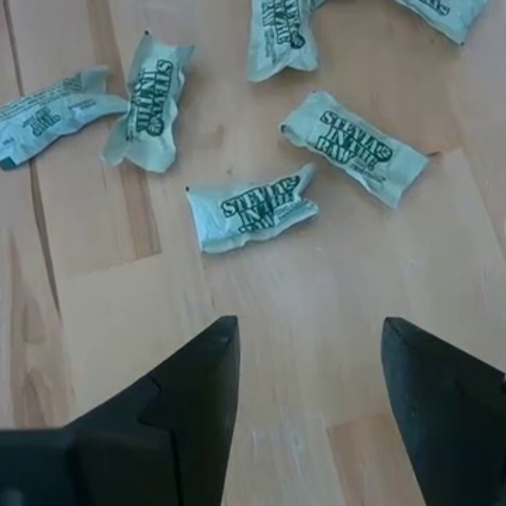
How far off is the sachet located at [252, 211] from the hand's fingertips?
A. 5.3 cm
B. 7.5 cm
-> B
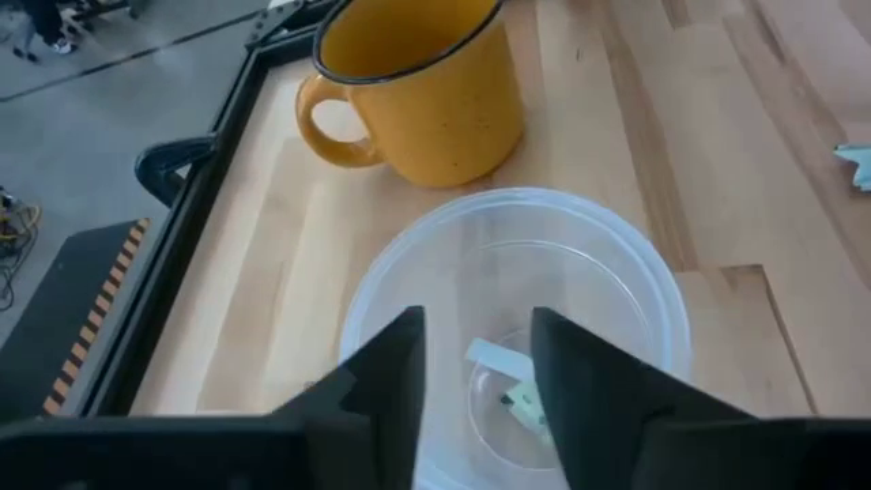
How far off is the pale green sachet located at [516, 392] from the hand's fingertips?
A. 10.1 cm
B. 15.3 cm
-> A
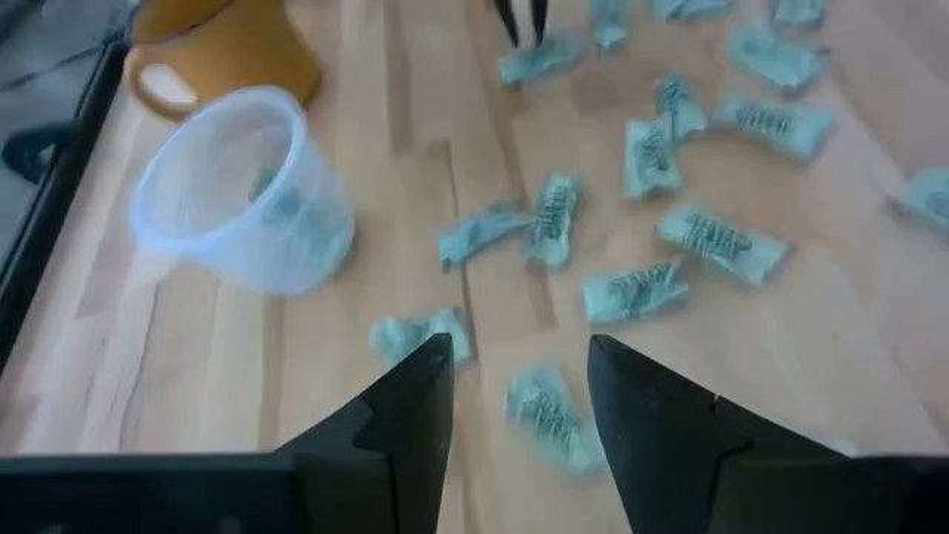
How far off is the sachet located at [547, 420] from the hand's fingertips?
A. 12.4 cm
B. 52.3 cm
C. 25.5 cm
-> A
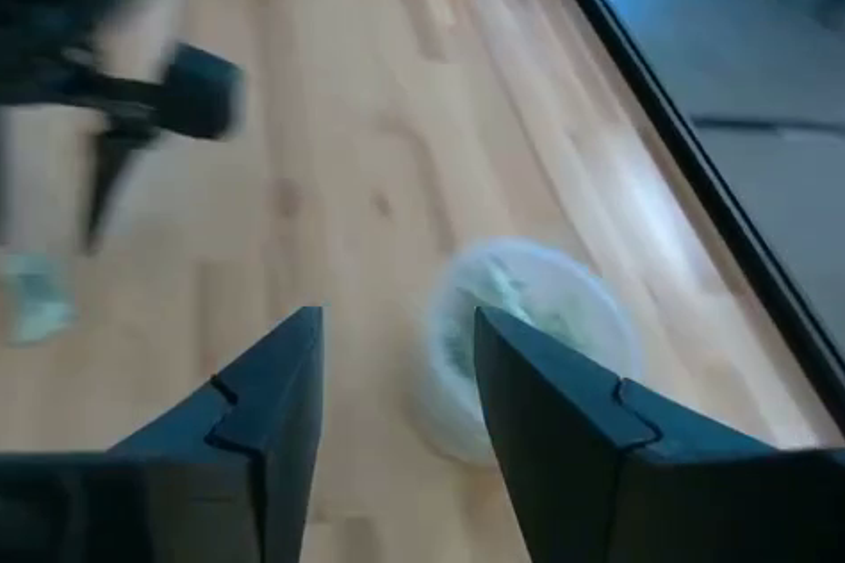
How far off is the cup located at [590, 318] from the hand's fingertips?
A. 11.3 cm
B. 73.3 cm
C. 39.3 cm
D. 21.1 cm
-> D
